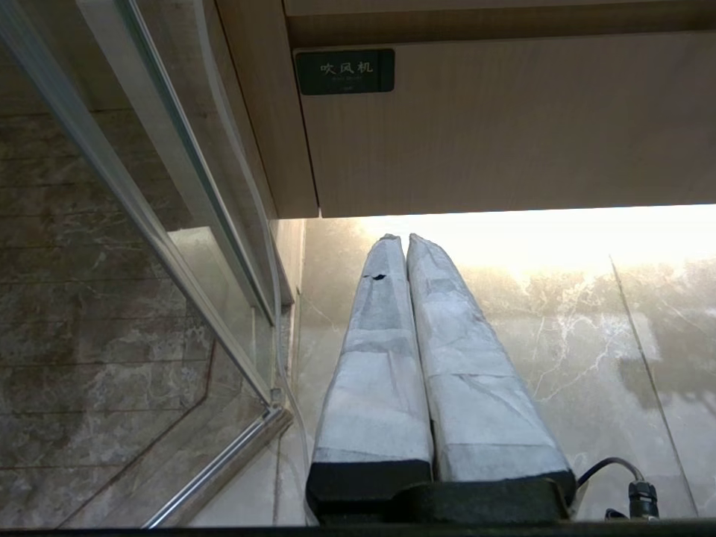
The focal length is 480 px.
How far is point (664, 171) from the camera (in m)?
0.592
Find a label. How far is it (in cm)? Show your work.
Position in the image: (344, 71)
Edge pixels: (296, 73), (395, 70)
Apparent span = √((395 − 296)² + (73 − 70)²) = 99 px
Actual span ≈ 9.4 cm
Distance = focal length × actual span / apparent span = 480 × 9.4 / 99 = 45.6 cm
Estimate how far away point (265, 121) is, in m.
0.508
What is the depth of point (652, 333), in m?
0.701
